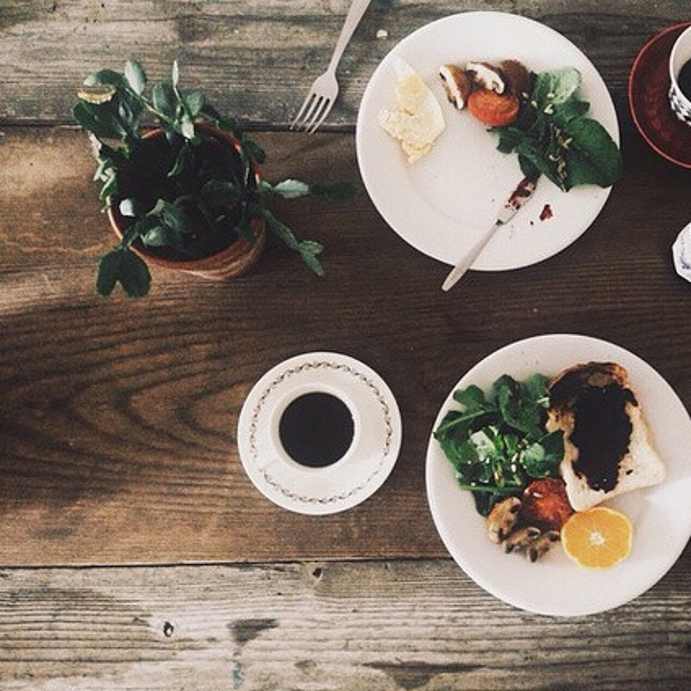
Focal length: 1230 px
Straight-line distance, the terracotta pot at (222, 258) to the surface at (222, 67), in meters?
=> roughly 0.244m
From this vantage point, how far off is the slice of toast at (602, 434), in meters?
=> roughly 1.118m
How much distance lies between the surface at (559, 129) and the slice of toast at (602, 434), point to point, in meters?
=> roughly 0.287m
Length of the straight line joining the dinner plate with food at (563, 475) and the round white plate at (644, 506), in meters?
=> roughly 0.083m
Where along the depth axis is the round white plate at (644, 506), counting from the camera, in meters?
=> roughly 1.138m
